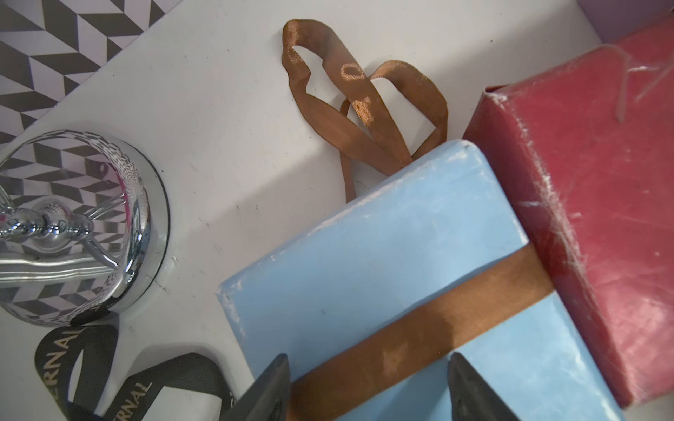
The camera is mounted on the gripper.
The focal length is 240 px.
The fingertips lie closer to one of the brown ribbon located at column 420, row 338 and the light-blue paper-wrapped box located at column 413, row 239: the brown ribbon.
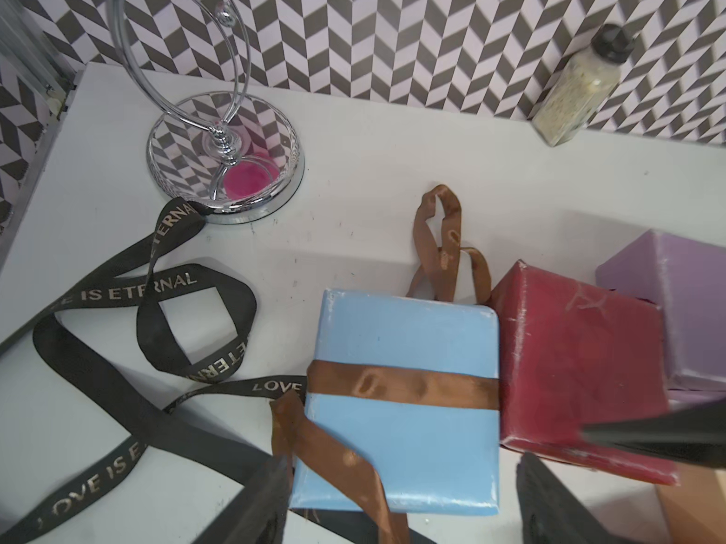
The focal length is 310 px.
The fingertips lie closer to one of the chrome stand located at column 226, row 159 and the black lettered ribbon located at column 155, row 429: the black lettered ribbon.
